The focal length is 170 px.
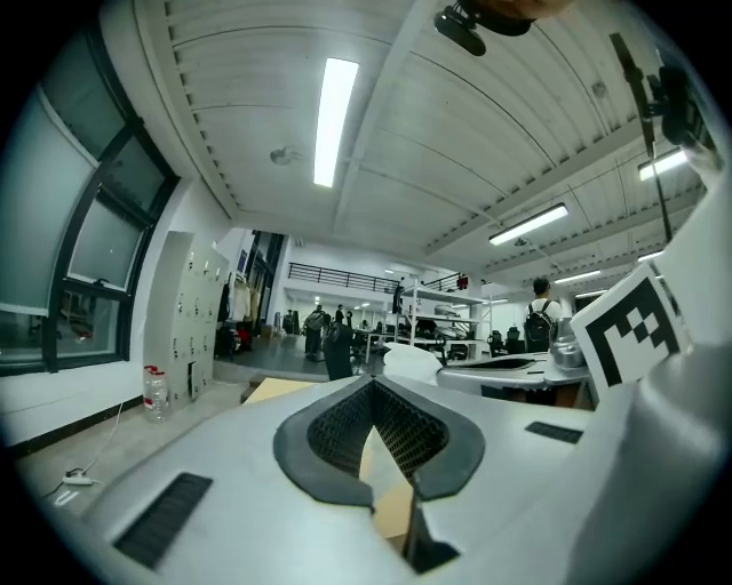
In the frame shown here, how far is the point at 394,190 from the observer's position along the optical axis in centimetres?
196.6

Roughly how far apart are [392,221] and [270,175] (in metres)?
1.86

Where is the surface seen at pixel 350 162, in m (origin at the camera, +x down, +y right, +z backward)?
(-1.241, -0.192, -1.430)

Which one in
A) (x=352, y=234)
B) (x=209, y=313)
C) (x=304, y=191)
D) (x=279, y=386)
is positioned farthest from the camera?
(x=352, y=234)

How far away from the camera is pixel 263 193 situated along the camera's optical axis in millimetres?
2086

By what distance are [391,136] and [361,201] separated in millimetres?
1034

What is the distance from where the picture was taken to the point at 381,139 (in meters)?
1.31

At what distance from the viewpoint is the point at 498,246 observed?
2844 mm

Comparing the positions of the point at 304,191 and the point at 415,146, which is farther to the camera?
the point at 304,191

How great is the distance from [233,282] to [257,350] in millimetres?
1728

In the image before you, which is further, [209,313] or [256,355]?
[256,355]

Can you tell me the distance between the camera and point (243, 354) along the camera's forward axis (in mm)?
2786

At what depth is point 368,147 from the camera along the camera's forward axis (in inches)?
55.56

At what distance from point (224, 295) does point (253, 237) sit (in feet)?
5.73

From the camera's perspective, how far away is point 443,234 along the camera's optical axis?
2.80 m

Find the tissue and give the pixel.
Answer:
(413, 359)

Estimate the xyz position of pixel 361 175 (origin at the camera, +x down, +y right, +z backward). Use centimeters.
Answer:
(-134.3, -9.8, -177.0)

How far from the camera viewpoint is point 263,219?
255.8 cm
